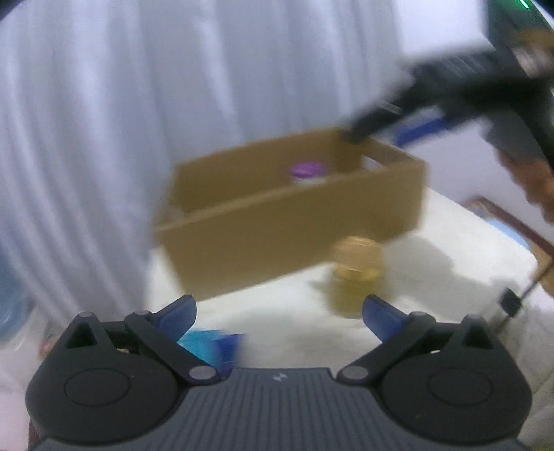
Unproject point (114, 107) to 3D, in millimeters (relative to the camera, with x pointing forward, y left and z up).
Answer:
(437, 367, 283)

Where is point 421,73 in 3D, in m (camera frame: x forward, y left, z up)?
(0.143, -0.109, 0.121)

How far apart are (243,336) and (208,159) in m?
0.349

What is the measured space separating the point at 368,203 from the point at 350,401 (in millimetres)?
251

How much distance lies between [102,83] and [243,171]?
396mm

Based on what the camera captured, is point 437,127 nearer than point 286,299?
Yes

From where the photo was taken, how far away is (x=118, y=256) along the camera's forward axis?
62.5 cm

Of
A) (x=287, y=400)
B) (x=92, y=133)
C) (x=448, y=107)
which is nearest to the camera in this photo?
(x=287, y=400)

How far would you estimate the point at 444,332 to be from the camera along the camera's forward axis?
7.4 cm

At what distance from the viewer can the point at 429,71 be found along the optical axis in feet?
0.455

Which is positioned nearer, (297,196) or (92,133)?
(297,196)

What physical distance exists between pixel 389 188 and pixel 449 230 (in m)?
0.145

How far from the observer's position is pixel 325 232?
27.1 centimetres

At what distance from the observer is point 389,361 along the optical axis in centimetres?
6.3

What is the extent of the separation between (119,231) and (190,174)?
299mm

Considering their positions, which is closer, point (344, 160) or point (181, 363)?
point (181, 363)

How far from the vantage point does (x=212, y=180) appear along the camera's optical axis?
1.589ft

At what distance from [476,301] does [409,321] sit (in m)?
0.220

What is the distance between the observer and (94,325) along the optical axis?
72 millimetres

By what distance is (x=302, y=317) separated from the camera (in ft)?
0.799

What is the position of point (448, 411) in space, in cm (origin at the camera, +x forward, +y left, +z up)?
(3.7, -3.8, -4.0)

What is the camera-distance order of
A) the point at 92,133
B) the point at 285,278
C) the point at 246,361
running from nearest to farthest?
the point at 246,361 → the point at 285,278 → the point at 92,133

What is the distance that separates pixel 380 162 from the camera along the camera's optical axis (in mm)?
400
